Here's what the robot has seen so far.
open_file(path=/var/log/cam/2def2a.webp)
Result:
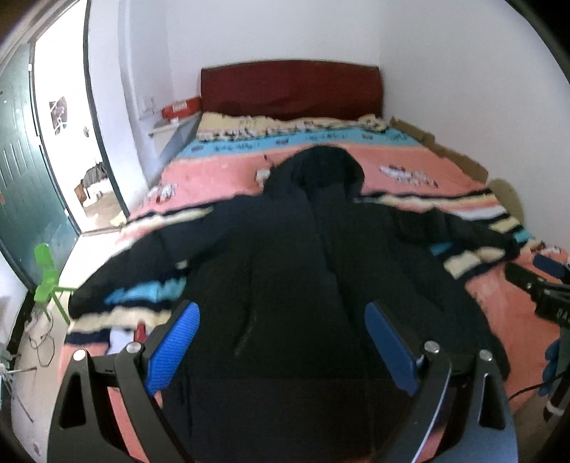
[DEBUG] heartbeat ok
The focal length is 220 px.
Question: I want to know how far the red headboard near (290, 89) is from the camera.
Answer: ~136.4 cm

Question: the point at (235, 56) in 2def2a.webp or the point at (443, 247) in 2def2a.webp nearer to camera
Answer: The point at (443, 247) in 2def2a.webp

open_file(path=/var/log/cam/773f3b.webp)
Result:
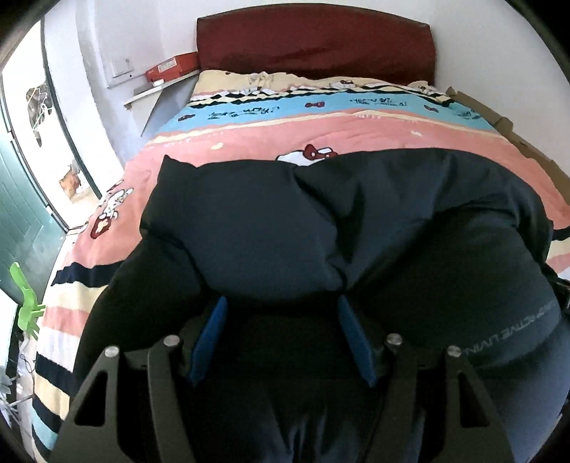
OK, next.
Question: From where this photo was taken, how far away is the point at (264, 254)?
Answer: ~11.4 cm

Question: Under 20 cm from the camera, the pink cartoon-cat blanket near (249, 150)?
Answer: No

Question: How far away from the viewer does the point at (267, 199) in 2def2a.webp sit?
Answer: ~54.2 cm

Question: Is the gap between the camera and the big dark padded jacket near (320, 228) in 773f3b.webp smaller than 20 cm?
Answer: Yes

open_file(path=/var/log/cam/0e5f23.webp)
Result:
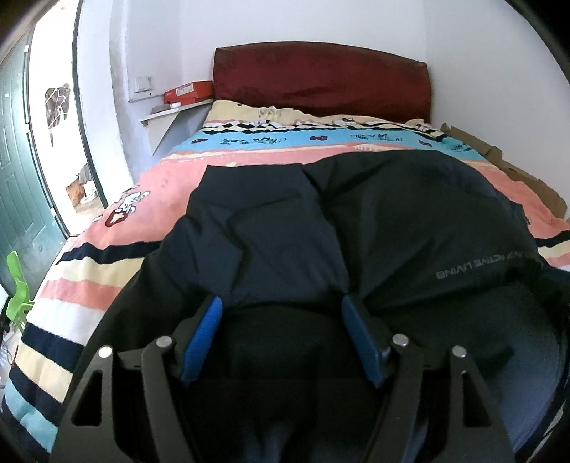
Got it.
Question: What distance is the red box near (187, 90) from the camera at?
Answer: ~94.0 cm

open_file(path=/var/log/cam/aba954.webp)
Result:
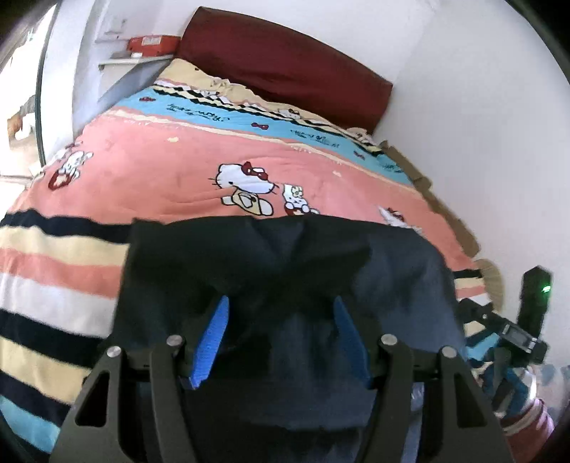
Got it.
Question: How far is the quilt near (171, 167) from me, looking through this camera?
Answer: ~39.5 cm

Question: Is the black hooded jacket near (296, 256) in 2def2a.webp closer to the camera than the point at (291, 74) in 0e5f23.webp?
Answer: Yes

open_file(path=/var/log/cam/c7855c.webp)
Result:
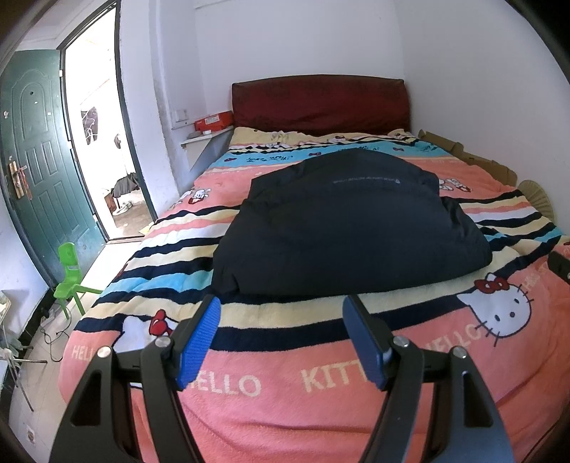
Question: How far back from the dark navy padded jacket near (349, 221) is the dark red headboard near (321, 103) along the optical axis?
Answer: ~113.2 cm

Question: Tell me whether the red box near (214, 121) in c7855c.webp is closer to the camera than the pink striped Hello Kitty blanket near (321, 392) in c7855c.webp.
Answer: No

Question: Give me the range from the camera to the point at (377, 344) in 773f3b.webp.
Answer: ~7.2 cm

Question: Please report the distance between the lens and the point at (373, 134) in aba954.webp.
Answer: ~144.9 cm

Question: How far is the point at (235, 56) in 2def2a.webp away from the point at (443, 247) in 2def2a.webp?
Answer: ~184.0 cm

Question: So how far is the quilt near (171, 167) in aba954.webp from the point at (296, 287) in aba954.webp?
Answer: ~38.9 cm

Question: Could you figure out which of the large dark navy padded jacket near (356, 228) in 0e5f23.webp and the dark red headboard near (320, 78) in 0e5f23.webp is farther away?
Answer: The dark red headboard

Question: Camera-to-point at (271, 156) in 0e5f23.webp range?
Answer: ~59.7 cm

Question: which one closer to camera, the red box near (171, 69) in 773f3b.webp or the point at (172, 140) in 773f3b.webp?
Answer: The point at (172, 140) in 773f3b.webp

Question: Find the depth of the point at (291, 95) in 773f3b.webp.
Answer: ~74.7 cm

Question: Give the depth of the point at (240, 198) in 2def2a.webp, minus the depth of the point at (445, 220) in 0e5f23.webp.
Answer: 41.6 cm

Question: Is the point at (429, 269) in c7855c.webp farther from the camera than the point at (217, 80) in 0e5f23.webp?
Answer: No

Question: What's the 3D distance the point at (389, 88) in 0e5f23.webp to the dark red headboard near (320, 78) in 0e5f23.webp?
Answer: ~45.2 cm

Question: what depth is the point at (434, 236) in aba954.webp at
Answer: ~74.3 cm

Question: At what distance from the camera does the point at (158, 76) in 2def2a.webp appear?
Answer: ~106.8 cm

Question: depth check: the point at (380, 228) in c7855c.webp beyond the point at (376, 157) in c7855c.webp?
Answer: No

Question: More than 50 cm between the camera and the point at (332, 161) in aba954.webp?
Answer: Yes

